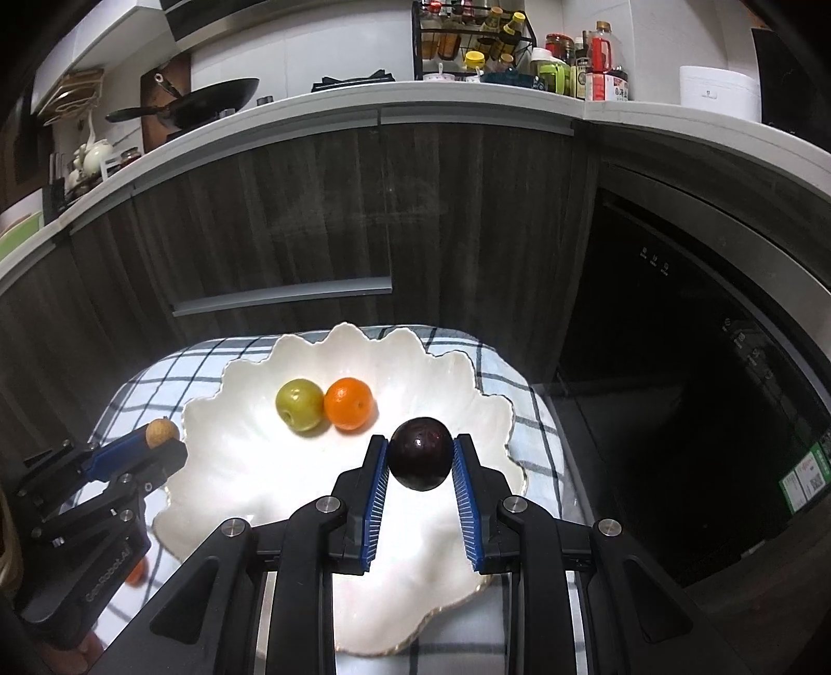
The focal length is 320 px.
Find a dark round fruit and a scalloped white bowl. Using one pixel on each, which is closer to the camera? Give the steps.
Dark round fruit: pixel (419, 450), depth ≈ 10.8 cm
Scalloped white bowl: pixel (249, 467), depth ≈ 25.3 cm
Compare the depths: 10.8 < 25.3
Closer: dark round fruit
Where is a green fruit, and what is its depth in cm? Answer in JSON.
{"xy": [298, 402], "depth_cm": 26.4}
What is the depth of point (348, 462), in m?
0.26
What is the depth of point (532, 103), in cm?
38.8
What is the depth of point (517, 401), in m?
0.31
